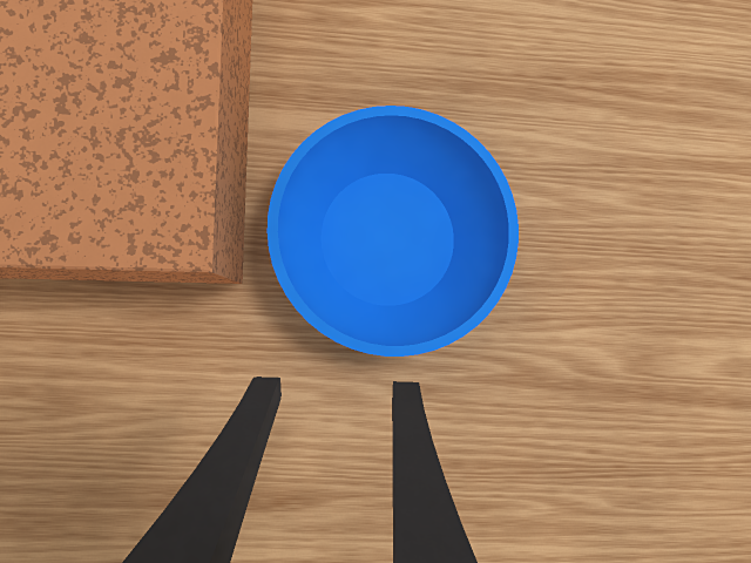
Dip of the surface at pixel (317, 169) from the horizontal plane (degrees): 58°
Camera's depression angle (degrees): 83°
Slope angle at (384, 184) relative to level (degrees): 0°
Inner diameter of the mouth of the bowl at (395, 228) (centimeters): 9 cm
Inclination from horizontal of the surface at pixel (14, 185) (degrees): 0°
